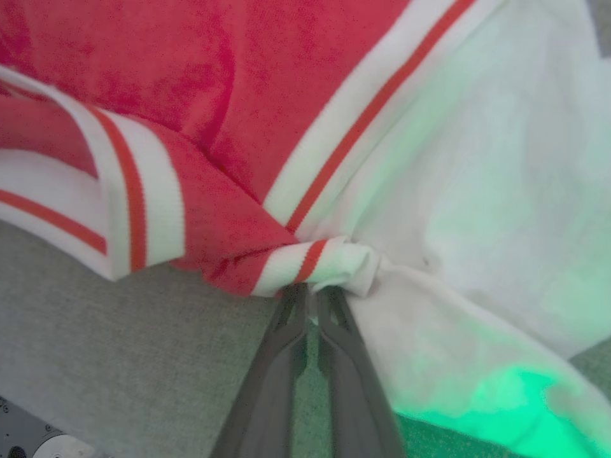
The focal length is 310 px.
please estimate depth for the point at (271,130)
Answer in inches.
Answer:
3.7 in.
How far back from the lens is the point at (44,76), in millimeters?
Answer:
104 mm.
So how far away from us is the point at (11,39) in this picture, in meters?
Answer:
0.103 m.
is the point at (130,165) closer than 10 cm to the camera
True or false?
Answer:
True.
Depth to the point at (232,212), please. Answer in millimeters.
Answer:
90 mm.
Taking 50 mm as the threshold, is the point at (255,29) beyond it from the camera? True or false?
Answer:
True.
